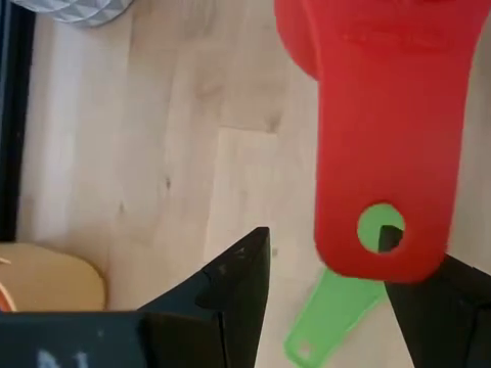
Say the move that gets the fingers lined up with the red measuring cup. (Unit: mm)
Right: 7 mm, then up: 58 mm
What depth does the camera see the red measuring cup at in mm?
About 64 mm
